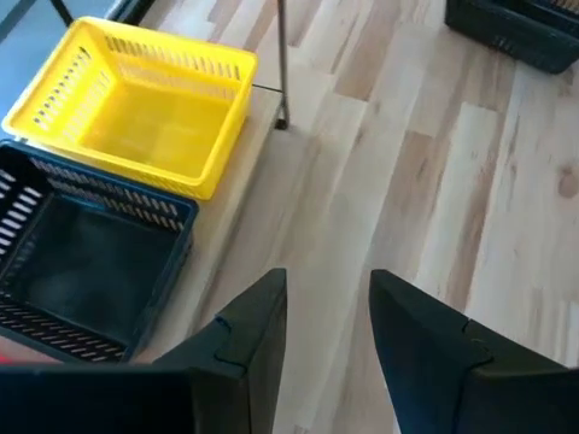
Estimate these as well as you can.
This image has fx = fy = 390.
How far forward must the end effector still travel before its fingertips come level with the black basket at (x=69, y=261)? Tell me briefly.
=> 174mm ahead.
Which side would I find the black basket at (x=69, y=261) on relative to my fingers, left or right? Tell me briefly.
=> Going by the photo, left.
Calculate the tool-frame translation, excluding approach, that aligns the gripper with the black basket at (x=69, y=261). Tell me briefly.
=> Move 188mm left and 76mm down.
